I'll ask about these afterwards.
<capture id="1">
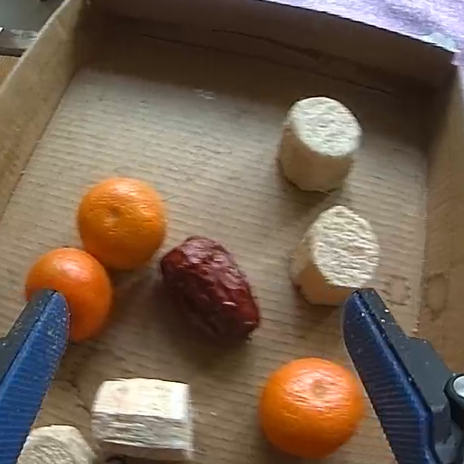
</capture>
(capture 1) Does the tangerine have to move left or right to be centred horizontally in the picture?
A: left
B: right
B
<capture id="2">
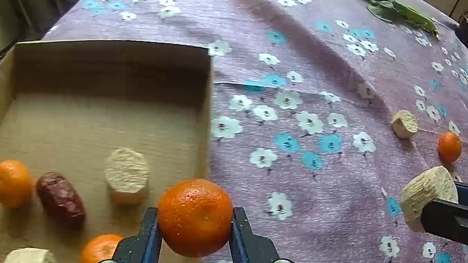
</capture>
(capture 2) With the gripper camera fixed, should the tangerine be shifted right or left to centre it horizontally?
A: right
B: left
A
